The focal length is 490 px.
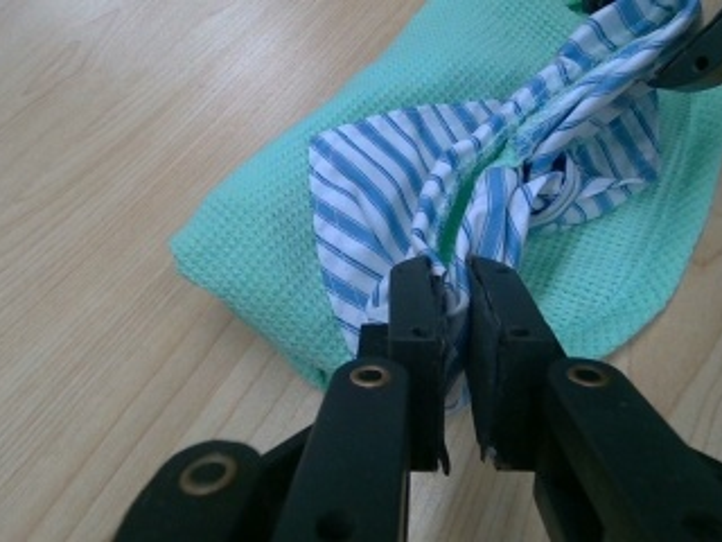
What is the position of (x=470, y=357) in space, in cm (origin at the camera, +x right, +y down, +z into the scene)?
(2.1, 1.6, 9.1)

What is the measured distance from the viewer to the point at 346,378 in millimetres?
70

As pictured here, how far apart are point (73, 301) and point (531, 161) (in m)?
0.16

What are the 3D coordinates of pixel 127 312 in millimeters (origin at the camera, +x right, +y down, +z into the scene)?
(-78, 14, 169)

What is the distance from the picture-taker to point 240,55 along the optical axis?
0.709ft

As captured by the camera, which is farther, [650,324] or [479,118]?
[479,118]

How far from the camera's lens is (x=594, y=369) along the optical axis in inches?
2.64

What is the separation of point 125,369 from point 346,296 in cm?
8.6

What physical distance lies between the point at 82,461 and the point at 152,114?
0.14 meters

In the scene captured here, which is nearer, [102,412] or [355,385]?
[355,385]

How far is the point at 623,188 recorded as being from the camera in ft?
0.47

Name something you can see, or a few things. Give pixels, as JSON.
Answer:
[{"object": "striped cloth", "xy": [483, 184]}]

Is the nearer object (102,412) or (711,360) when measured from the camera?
(711,360)

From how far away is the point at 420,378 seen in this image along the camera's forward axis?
7.5 centimetres

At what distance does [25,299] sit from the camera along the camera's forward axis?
0.18 metres

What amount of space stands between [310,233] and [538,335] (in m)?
0.08

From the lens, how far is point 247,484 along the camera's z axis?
0.182 feet

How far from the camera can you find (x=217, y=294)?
13.8cm
